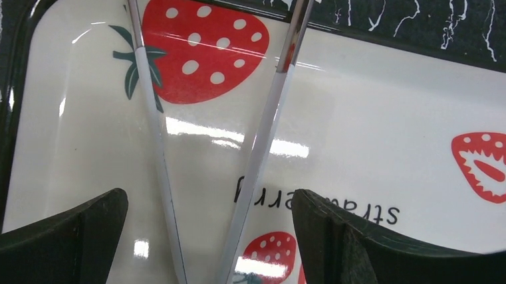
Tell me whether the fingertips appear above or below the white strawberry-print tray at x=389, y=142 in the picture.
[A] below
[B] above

[A]

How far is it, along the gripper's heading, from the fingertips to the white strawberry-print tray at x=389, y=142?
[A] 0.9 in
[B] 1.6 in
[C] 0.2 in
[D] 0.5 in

[B]

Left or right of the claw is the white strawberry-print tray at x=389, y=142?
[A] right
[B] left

[A]

